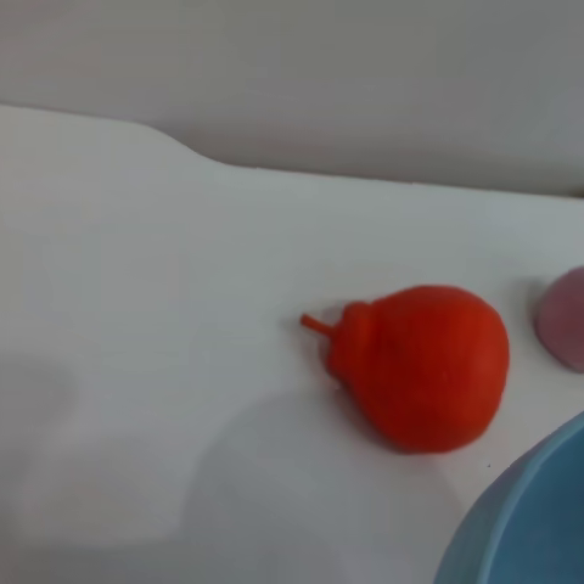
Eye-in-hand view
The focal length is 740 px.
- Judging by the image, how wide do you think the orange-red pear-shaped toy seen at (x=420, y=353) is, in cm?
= 7.8
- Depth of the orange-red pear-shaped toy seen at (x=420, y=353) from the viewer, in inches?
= 13.6
